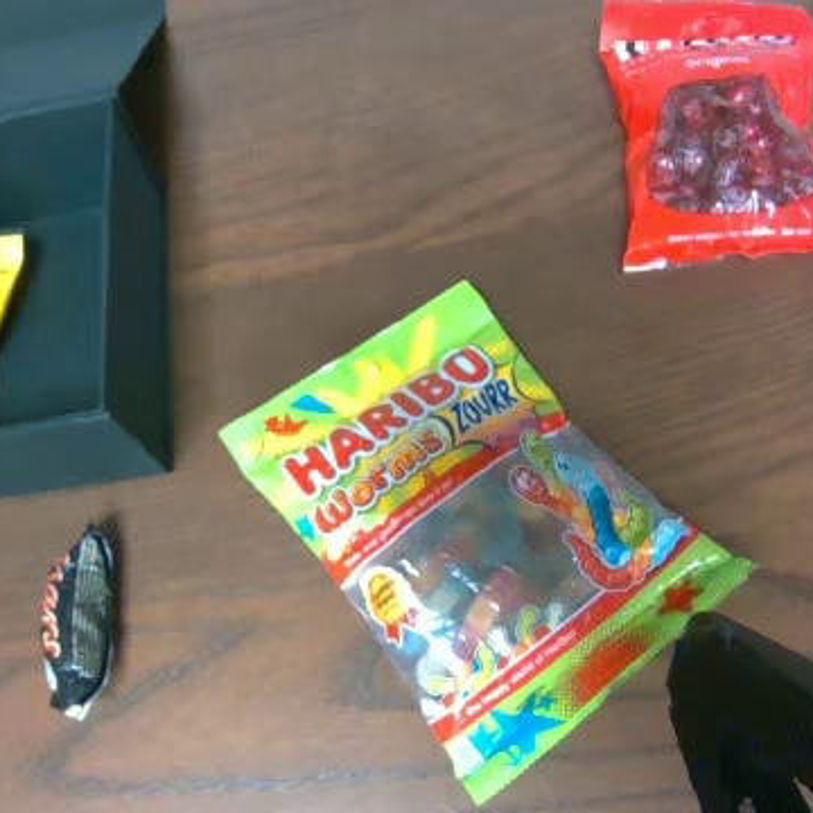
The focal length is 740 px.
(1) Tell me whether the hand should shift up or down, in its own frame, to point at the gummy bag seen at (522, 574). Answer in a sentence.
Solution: It's down in the gripper's frame.
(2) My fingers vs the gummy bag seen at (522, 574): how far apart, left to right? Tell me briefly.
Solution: 3.3 inches right, more or less.
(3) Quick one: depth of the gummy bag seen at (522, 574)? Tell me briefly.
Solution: Around 11.5 inches.
